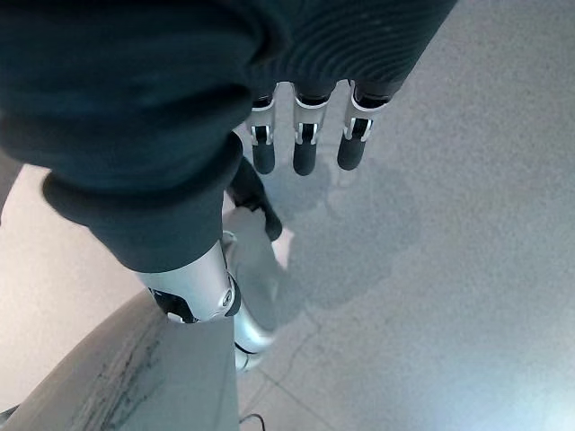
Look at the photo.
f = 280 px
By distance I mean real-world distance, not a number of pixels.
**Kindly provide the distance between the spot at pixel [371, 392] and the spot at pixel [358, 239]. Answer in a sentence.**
I'd say 316 mm.

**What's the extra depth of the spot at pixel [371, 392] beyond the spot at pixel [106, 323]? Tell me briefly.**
Roughly 439 mm.

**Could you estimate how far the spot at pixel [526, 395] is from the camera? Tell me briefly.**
Approximately 539 mm.

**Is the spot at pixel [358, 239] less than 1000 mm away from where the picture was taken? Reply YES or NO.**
YES

